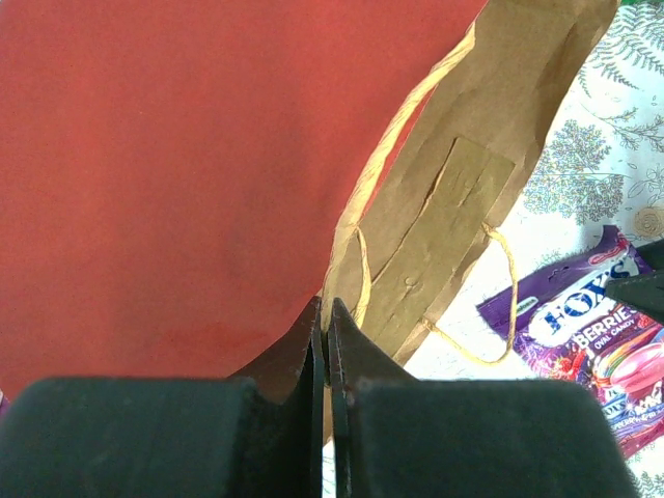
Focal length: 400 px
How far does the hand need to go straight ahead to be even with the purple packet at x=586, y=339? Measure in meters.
About 0.069 m.
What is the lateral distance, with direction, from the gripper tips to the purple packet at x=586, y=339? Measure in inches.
8.0 in right.
